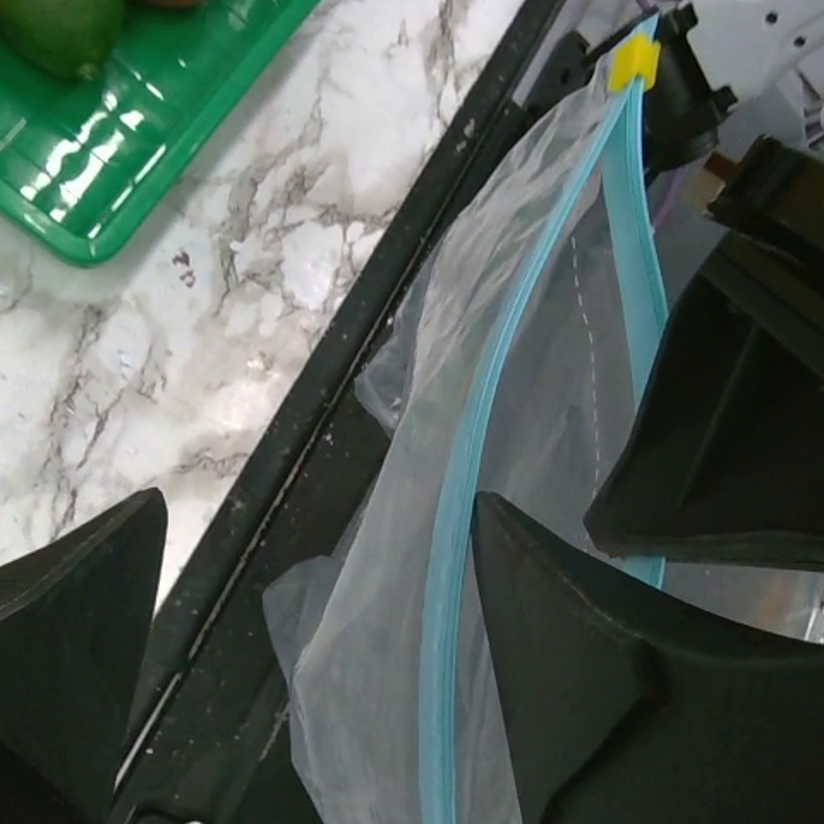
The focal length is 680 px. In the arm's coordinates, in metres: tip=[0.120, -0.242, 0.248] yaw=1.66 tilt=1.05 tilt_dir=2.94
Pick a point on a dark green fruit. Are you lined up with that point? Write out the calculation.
Dark green fruit: pixel (64, 35)
Spot straight below the gripper: (136, 500)
Error right in the picture ≈ -0.050 m
Error up in the picture ≈ 0.214 m
Picture right, in the arm's axes = (cos(yaw), sin(yaw)) = (cos(1.66), sin(1.66)) = (-0.089, 0.996)
Picture up, in the arm's axes = (-sin(yaw), cos(yaw)) = (-0.996, -0.089)
Move = error right · picture right + error up · picture up = -0.050 · (-0.089, 0.996) + 0.214 · (-0.996, -0.089) = (-0.209, -0.069) m
Target = tip + move = (0.120, -0.242) + (-0.209, -0.069) = (-0.089, -0.311) m
Length of the move = √((-0.209)² + (-0.069)²) = 0.220 m
Lined up (within 0.02 m)? 0.220 ≥ 0.02, so no
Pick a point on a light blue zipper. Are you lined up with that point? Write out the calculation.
Light blue zipper: pixel (622, 172)
Spot straight below the gripper: (136, 500)
Error right in the picture ≈ 0.083 m
Error up in the picture ≈ 0.089 m
Picture right, in the arm's axes = (cos(yaw), sin(yaw)) = (cos(1.66), sin(1.66)) = (-0.089, 0.996)
Picture up, in the arm's axes = (-sin(yaw), cos(yaw)) = (-0.996, -0.089)
Move = error right · picture right + error up · picture up = 0.083 · (-0.089, 0.996) + 0.089 · (-0.996, -0.089) = (-0.096, 0.075) m
Target = tip + move = (0.120, -0.242) + (-0.096, 0.075) = (0.024, -0.167) m
Length of the move = √((-0.096)² + 0.075²) = 0.122 m
Lined up (within 0.02 m)? 0.122 ≥ 0.02, so no
